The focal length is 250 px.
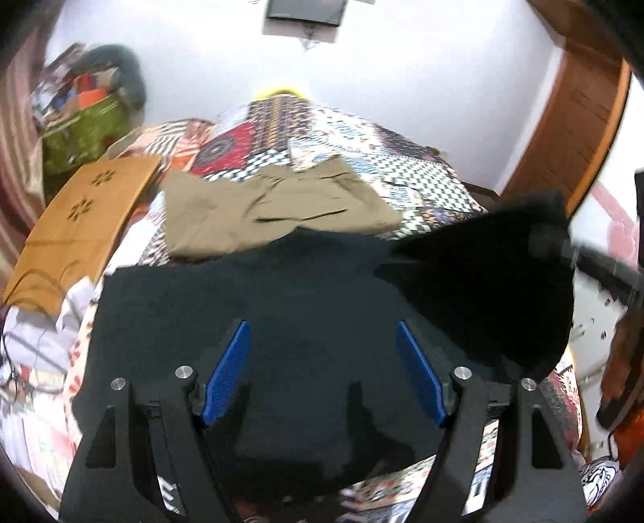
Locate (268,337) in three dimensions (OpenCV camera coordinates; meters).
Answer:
(-0.047, 0.066, 0.199)

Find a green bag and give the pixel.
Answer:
(81, 129)

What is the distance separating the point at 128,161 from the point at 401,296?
0.77 meters

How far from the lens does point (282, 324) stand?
0.21 meters

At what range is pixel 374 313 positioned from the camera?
0.718 feet

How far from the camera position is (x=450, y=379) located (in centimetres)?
7.0

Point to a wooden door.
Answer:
[576,121]

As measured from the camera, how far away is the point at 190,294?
21.9 centimetres

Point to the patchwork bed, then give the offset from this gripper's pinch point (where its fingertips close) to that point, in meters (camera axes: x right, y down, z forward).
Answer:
[362, 137], offset (0.113, -0.385, 0.509)

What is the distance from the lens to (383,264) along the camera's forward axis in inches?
10.18

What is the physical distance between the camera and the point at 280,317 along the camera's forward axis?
215 mm

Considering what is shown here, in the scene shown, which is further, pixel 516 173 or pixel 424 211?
pixel 516 173

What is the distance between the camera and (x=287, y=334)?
20.2 centimetres

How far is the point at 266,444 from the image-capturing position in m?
0.14

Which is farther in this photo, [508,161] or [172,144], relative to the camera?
[508,161]

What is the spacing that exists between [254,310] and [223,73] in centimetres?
145.8

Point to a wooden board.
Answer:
[81, 221]

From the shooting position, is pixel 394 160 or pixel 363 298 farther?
pixel 394 160

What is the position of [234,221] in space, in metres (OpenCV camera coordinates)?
(-0.113, -0.049, 0.301)

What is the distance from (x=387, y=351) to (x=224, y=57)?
1.54 m

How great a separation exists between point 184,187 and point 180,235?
9.7 cm
